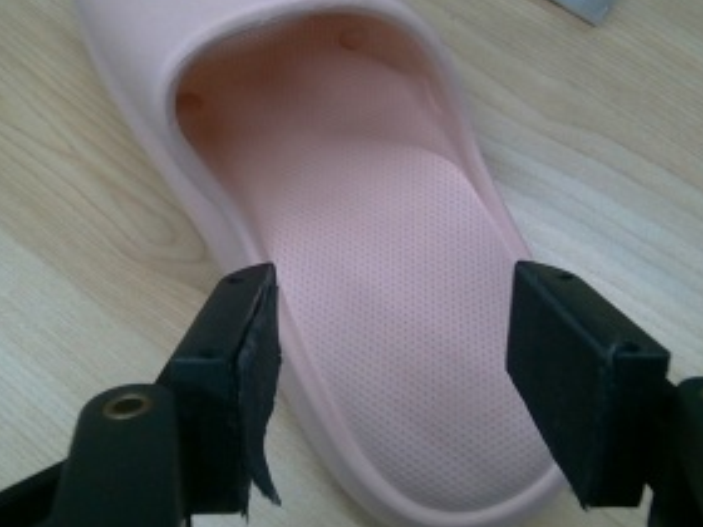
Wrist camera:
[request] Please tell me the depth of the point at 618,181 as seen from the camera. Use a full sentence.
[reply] The point at 618,181 appears at a camera distance of 8.2 inches.
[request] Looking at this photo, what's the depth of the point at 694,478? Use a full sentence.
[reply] The depth of the point at 694,478 is 2.4 inches.
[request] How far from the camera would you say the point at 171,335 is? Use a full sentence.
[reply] Seen from the camera, the point at 171,335 lies at a depth of 7.6 inches.
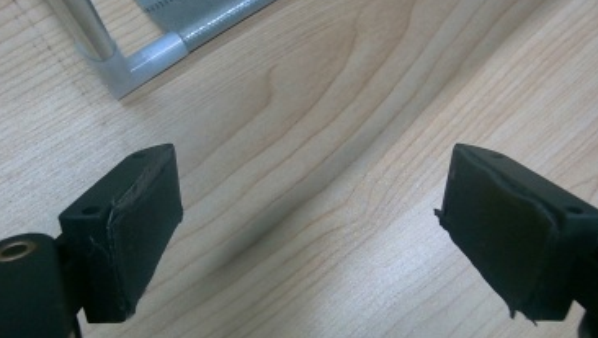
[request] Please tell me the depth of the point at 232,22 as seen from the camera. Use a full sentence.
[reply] The point at 232,22 appears at a camera distance of 6.2 inches.
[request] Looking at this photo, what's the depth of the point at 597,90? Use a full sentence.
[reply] The depth of the point at 597,90 is 7.3 inches.
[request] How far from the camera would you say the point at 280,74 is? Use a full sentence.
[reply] Seen from the camera, the point at 280,74 lies at a depth of 6.3 inches.
